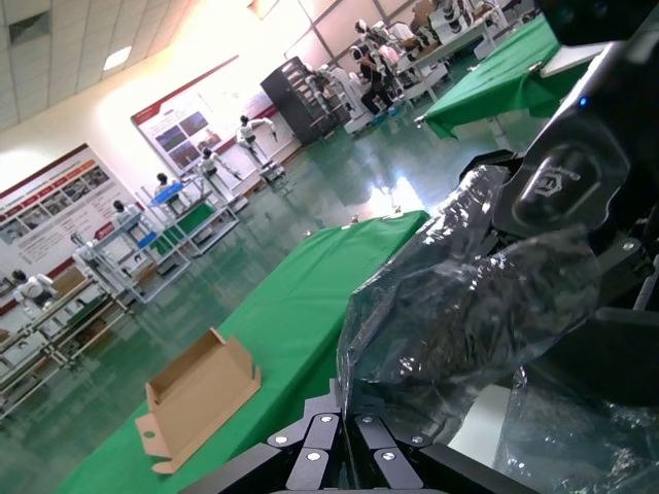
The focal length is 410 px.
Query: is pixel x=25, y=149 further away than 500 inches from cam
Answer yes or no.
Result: No.
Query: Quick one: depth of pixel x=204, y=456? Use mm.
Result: Around 794 millimeters.
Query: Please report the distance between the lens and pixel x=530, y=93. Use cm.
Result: Around 153.9 centimeters.
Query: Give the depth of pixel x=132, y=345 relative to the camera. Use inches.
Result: Around 195.2 inches.
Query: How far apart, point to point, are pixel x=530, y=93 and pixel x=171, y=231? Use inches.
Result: Around 231.5 inches.
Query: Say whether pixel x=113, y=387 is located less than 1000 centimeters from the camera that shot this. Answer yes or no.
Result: Yes.
